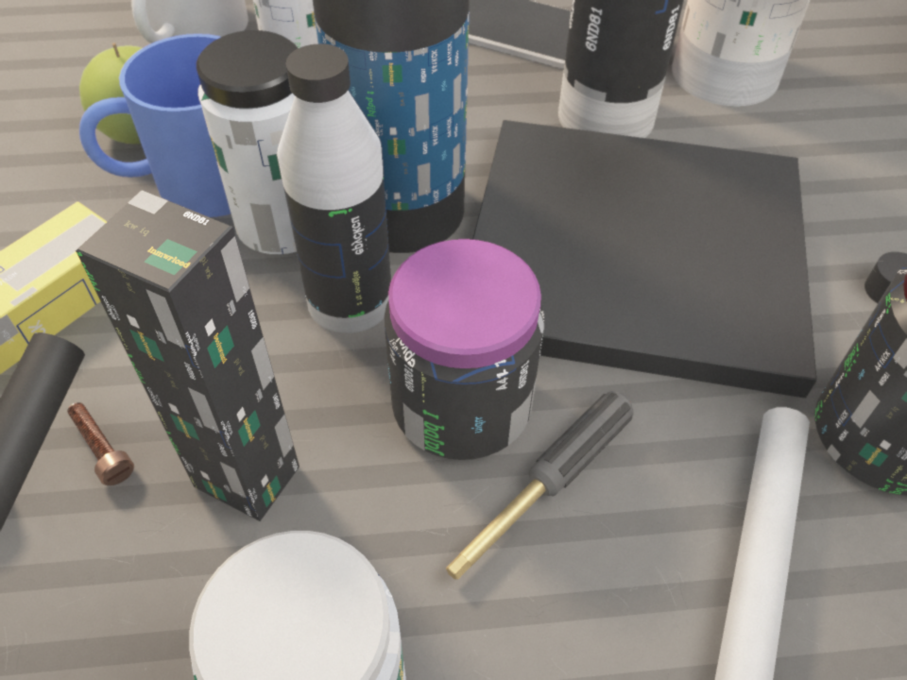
The distance of the box at (x=658, y=254) from the jar at (x=249, y=130) is about 27 cm.
The box at (x=658, y=254) has a width of 22 cm.
The camera sees the bolt at a depth of 45 cm.
Comparing the box at (x=658, y=254) with the screwdriver, the nearer to the camera is the screwdriver.
